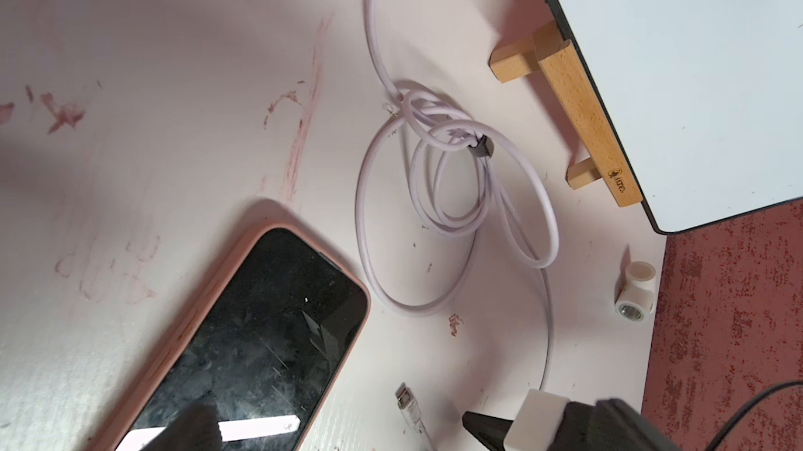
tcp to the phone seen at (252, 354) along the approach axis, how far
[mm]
around 53 millimeters

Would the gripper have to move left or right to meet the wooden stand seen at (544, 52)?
right

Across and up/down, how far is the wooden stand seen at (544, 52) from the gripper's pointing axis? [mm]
right 83 millimeters, up 54 millimeters

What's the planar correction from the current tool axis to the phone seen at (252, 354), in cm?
left 6.2 centimeters, down 3.7 centimeters

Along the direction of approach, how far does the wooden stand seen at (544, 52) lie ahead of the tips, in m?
around 0.185 meters

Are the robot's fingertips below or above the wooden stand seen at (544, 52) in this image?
below

